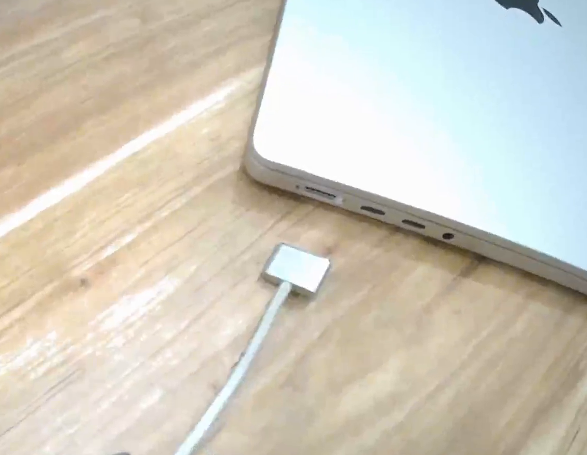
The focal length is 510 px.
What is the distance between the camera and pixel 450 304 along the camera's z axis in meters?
0.183

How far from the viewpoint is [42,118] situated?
0.169 metres

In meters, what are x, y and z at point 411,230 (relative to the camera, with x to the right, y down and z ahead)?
(0.042, 0.000, 0.193)

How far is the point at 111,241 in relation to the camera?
154 mm

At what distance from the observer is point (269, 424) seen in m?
0.141

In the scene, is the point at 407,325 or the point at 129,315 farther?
the point at 407,325

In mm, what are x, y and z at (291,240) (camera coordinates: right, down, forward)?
(0, 3, 175)

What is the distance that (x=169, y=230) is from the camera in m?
0.162

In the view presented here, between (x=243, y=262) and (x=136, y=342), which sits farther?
(x=243, y=262)

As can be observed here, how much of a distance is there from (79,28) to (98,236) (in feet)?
0.310

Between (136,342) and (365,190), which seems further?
(365,190)

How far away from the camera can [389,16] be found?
22.6 centimetres

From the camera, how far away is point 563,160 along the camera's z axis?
0.710 feet

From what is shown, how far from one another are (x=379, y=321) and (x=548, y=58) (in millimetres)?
163

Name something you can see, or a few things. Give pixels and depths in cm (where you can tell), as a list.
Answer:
- MacBook (470, 105): 21.2 cm
- charging cable (228, 391)

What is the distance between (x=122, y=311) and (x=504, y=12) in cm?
22.8

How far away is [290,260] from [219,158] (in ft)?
0.155

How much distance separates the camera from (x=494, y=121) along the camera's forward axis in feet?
0.698
